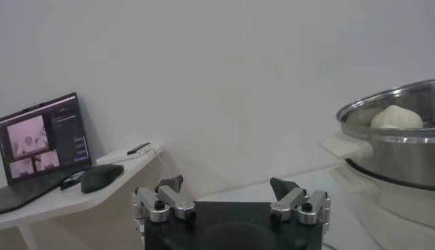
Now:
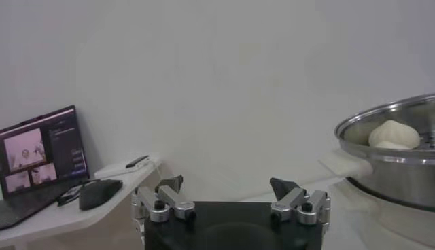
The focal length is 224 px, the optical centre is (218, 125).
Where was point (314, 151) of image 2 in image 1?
[315, 139]
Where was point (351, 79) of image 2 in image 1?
[354, 66]
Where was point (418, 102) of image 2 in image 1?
[422, 86]
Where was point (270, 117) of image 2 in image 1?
[272, 105]
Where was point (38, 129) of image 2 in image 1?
[40, 116]
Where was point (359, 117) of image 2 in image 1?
[361, 103]
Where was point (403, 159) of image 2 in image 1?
[405, 139]
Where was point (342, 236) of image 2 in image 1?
[341, 220]
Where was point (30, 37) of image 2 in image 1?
[30, 23]
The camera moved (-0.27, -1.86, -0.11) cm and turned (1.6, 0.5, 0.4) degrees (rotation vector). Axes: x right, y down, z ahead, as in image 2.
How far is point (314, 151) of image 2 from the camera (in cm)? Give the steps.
In image 1: (315, 139)
Lens distortion: small
Without the rotation = (315, 139) rotated by (-1.6, -0.5, -0.4) degrees = (313, 145)
Parallax in y = 145 - 151 = -6 px, too small to triangulate
Estimated depth ≈ 66.0 cm
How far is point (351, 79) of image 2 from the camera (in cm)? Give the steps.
In image 1: (354, 66)
Lens distortion: small
Without the rotation = (354, 66) rotated by (-1.6, -0.5, -0.4) degrees = (350, 72)
Parallax in y = 72 - 79 = -7 px, too small to triangulate
Estimated depth ≈ 61.7 cm
